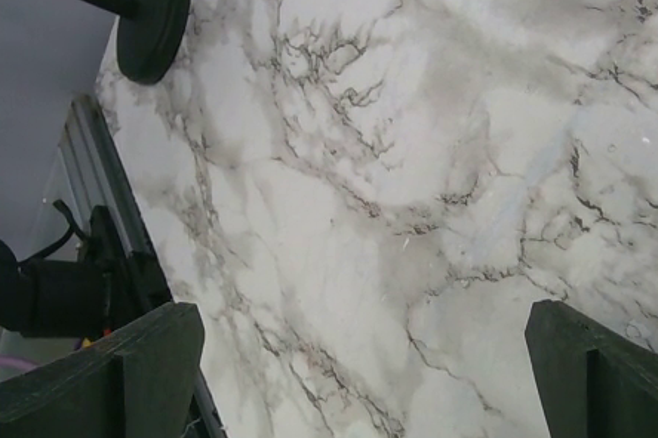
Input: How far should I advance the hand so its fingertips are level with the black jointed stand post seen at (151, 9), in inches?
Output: 14.0 in.
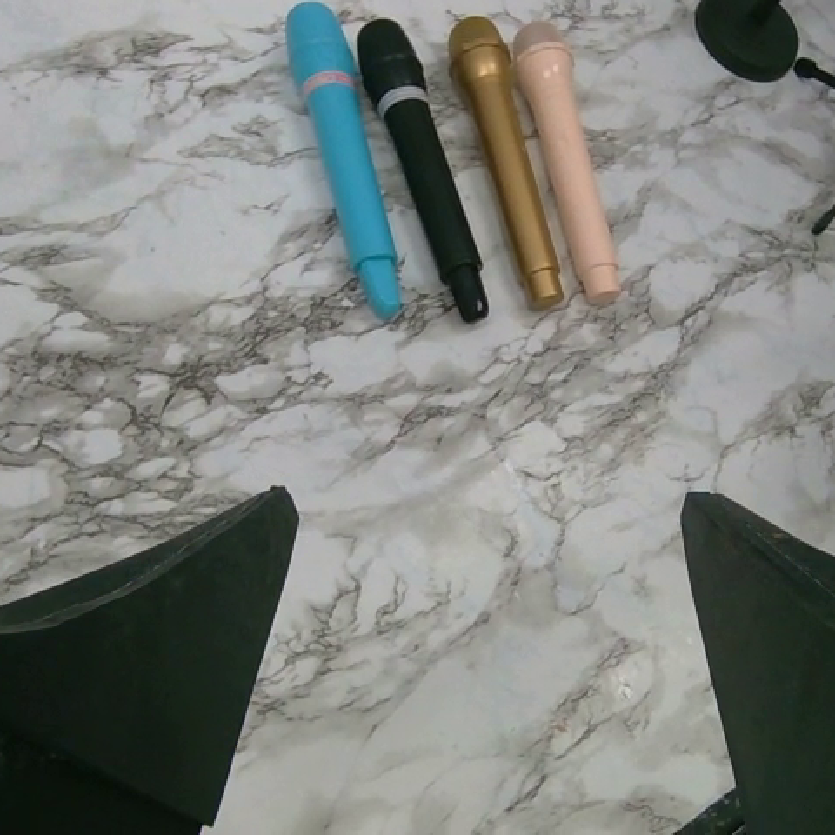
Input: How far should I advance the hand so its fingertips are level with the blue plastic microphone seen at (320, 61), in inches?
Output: 16.2 in.
